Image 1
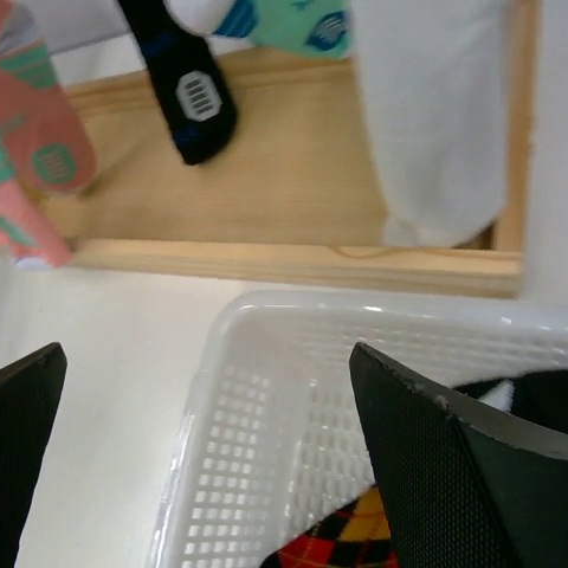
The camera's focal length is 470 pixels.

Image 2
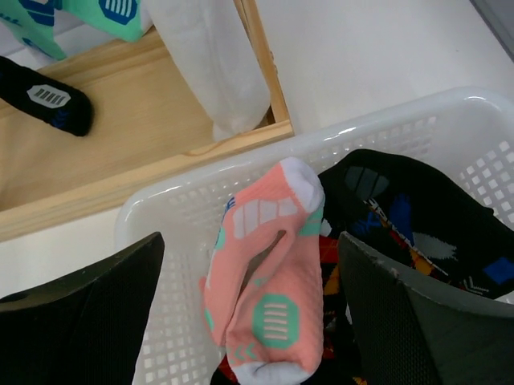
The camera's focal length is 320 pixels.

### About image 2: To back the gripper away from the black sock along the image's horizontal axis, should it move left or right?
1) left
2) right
2) right

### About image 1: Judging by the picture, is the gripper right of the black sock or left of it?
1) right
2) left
1) right

